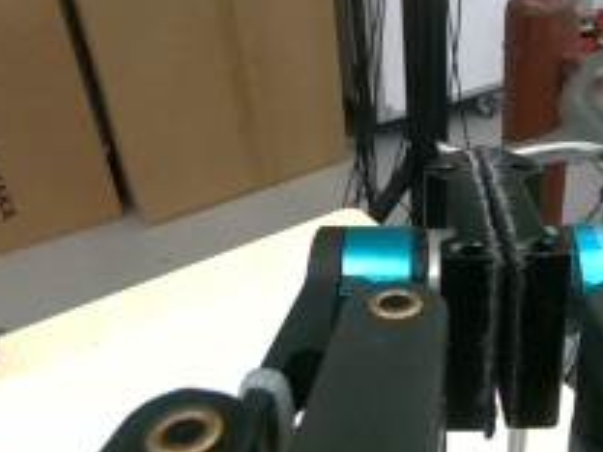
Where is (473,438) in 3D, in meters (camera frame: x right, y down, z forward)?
(0.140, 0.173, 0.507)

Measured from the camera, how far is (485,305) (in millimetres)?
79

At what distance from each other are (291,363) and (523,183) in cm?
4.6

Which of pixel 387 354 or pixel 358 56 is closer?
pixel 387 354

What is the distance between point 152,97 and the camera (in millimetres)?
1939

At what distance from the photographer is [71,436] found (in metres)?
0.59

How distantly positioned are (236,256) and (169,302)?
3.89 inches

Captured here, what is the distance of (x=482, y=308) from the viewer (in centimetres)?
7.9

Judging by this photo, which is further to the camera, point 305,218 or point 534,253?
point 305,218

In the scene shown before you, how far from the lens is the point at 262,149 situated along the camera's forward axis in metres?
2.17

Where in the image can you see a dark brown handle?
[540,62]

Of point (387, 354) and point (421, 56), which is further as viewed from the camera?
point (421, 56)

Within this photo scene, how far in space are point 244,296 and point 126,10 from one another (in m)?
1.35

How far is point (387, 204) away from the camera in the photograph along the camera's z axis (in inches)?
64.51

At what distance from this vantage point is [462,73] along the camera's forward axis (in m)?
2.47

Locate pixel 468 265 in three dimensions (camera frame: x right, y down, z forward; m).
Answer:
(0.021, 0.005, 0.078)

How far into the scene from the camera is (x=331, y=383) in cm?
5.9

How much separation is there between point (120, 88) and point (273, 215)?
1.942 feet
